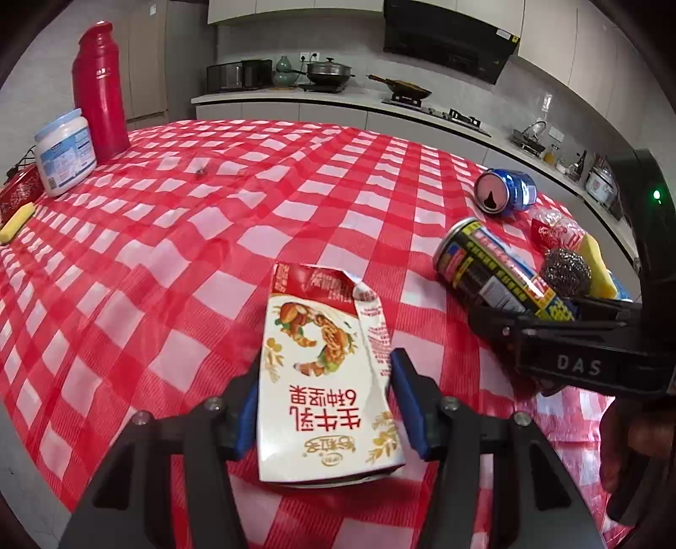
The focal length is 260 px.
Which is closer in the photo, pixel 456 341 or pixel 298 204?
pixel 456 341

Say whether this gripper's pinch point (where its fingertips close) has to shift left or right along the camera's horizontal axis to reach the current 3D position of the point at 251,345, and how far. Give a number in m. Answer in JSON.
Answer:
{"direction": "left", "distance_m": 0.043}

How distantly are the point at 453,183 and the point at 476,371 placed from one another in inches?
11.55

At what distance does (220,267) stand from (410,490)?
7.08 inches

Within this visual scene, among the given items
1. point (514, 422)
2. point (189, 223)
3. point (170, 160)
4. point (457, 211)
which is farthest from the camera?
point (170, 160)

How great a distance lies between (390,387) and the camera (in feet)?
0.34

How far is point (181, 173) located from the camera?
27.7 centimetres

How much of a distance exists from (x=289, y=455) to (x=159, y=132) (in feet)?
2.38

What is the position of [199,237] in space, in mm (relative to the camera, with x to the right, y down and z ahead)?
(-107, -42, 190)

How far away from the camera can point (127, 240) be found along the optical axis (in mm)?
185

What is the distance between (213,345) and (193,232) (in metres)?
0.11

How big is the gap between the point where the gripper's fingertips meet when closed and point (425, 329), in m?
0.07

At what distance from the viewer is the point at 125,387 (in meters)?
0.11

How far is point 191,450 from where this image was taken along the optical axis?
0.05 m

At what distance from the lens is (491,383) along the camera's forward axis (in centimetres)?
13.1

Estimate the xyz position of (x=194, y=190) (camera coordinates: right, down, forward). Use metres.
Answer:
(-0.151, -0.110, 0.247)

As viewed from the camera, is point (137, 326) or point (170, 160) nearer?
point (137, 326)

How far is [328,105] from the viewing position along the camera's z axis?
51.64 inches

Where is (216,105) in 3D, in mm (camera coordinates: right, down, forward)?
(-837, -1350, 1414)

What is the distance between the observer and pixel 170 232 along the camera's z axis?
0.606 ft

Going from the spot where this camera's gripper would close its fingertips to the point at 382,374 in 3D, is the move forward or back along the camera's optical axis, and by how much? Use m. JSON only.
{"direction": "back", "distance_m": 0.023}

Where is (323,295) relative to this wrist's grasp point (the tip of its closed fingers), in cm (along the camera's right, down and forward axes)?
(-0.3, -3.1, 0.6)

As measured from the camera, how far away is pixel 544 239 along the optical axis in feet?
0.79

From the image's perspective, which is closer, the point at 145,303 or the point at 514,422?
the point at 514,422

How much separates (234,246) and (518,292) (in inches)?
7.91

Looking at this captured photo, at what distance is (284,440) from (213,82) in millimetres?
2324

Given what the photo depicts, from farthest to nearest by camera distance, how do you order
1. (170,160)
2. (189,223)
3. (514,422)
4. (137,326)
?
(170,160) → (189,223) → (137,326) → (514,422)
